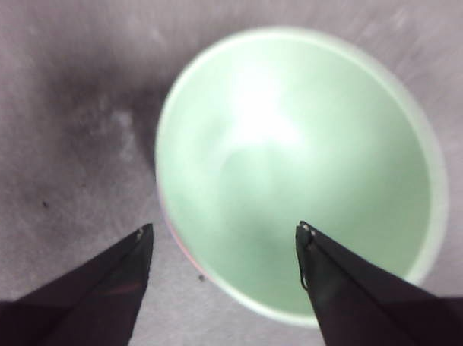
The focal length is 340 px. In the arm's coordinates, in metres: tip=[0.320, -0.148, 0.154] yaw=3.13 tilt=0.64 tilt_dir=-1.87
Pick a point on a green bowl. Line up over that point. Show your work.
Green bowl: pixel (286, 127)
Where the gripper would land: (188, 243)
Offset right in the picture ≈ 0.071 m
Offset up in the picture ≈ 0.087 m
Picture right, in the arm's axes = (cos(yaw), sin(yaw)) = (cos(3.13), sin(3.13)) = (-1.000, 0.012)
Picture up, in the arm's axes = (-sin(yaw), cos(yaw)) = (-0.012, -1.000)
Move = offset right × picture right + offset up × picture up = 0.071 × (-1.000, 0.012) + 0.087 × (-0.012, -1.000) = (-0.072, -0.086) m
New position = tip + move = (0.320, -0.148) + (-0.072, -0.086) = (0.248, -0.234) m
Distance to move = √((-0.072)² + (-0.086)²) = 0.112 m
Lined up already (within 0.02 m)? 0.112 ≥ 0.02, so no
